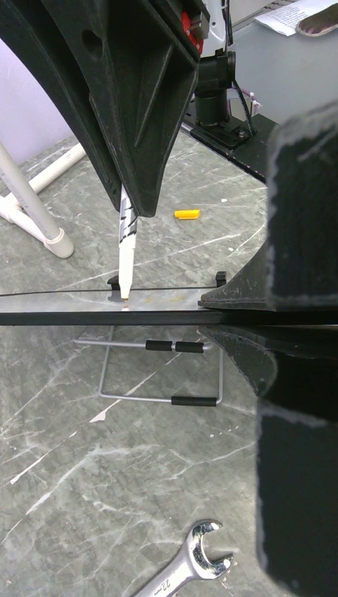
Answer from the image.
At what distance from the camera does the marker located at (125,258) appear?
17.2cm.
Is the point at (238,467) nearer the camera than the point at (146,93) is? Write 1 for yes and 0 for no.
0
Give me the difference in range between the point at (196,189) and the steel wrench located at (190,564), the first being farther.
26.3cm.
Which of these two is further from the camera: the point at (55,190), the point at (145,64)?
The point at (55,190).
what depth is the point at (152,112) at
15.5cm.
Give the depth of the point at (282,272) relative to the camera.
3.4cm.
